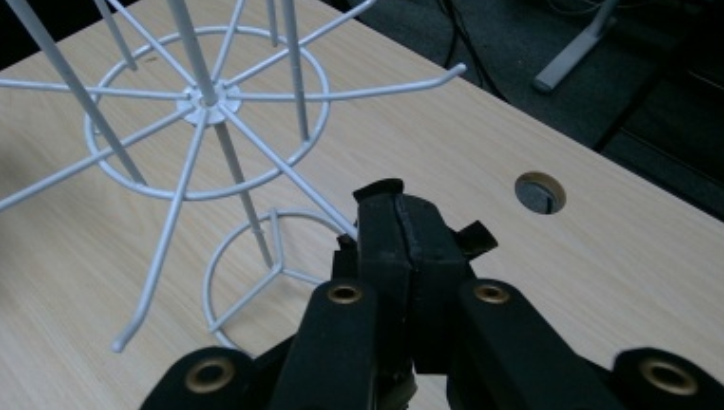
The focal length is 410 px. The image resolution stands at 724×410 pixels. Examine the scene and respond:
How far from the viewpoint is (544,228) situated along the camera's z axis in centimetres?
38.4

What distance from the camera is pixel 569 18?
1594 millimetres

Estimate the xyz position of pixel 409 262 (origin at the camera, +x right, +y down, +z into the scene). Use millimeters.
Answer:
(9, 11, 81)

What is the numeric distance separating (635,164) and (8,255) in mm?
1444

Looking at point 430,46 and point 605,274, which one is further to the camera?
point 430,46

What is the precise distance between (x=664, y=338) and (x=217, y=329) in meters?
0.357

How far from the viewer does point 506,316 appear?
66mm

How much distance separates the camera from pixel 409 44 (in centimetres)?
152.6

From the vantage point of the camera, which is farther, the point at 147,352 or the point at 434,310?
the point at 147,352

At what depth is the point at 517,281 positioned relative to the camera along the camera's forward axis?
356 mm

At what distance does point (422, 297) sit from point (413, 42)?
5.218 feet

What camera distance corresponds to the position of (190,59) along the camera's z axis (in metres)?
0.157

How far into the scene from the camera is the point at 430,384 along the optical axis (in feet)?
1.025

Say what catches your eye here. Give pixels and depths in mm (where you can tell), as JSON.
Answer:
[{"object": "rack", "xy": [206, 93], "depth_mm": 171}, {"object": "black bow tie", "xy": [476, 238]}]

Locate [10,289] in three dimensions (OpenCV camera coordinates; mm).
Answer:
(-294, 71, 339)

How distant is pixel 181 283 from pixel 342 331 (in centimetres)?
32.4

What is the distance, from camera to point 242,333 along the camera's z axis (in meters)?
0.327

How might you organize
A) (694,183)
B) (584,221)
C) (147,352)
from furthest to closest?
(694,183), (584,221), (147,352)
